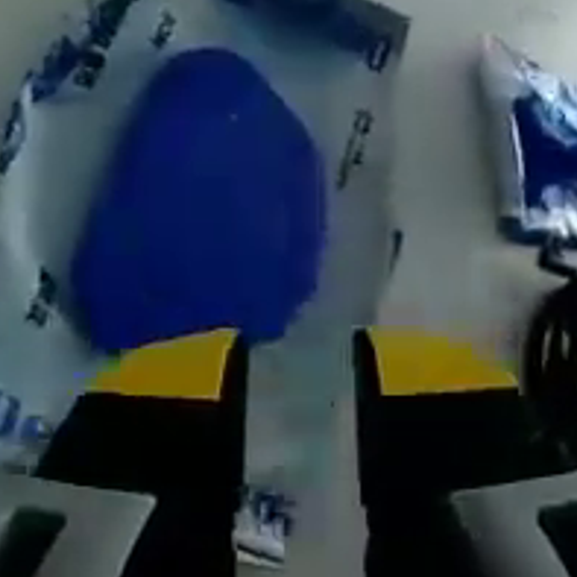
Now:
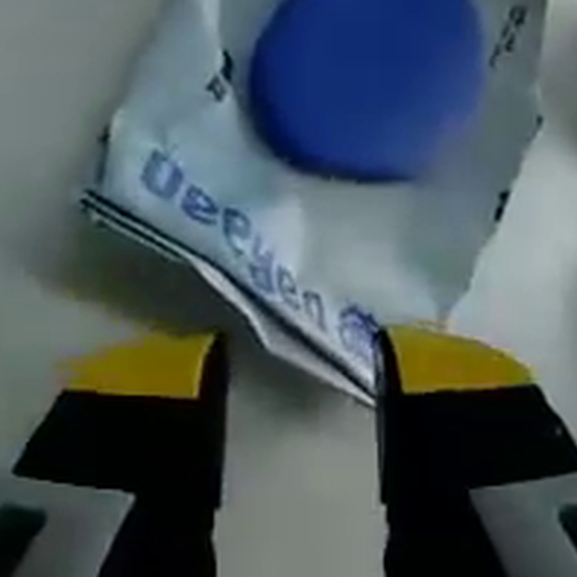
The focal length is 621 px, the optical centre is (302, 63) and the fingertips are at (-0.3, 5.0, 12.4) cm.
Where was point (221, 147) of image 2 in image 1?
[54, 371]
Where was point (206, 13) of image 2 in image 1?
[13, 242]
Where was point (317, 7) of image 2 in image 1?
[132, 193]
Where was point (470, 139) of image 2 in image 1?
[322, 278]
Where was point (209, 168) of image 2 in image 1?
[44, 394]
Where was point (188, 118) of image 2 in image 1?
[16, 351]
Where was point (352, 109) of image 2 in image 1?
[188, 289]
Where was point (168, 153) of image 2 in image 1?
[3, 388]
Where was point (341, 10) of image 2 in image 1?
[158, 187]
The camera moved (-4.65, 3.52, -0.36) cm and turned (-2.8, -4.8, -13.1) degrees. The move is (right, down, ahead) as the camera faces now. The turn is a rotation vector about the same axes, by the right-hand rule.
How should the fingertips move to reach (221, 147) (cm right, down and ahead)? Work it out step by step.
Match in image 1: (54, 371)
Lens distortion: too large to triangulate
Depth ≈ 14.6 cm
Right of the camera = (x - centre x) * depth / focal length = (221 - 302) * 14.6 / 621 = -1.9 cm
Down from the camera = (y - centre y) * depth / focal length = (147 - 63) * 14.6 / 621 = 2.0 cm
From the fingertips = (right, down, depth) - fingertips = (-1.9, 2.0, 14.6) - (-0.3, 5.0, 12.4) = (-1.6, -3.0, 2.2) cm
Would closing now pinch that exact spot? no
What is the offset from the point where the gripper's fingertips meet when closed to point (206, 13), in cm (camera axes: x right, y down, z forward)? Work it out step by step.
Match in image 1: (13, 242)
Lens distortion: too large to triangulate
Depth ≈ 15.5 cm
Right of the camera = (x - centre x) * depth / focal length = (206 - 302) * 15.5 / 621 = -2.4 cm
Down from the camera = (y - centre y) * depth / focal length = (13 - 63) * 15.5 / 621 = -1.2 cm
From the fingertips = (right, down, depth) - fingertips = (-2.4, -1.2, 15.5) - (-0.3, 5.0, 12.4) = (-2.1, -6.2, 3.1) cm
Would closing now pinch that exact spot? no
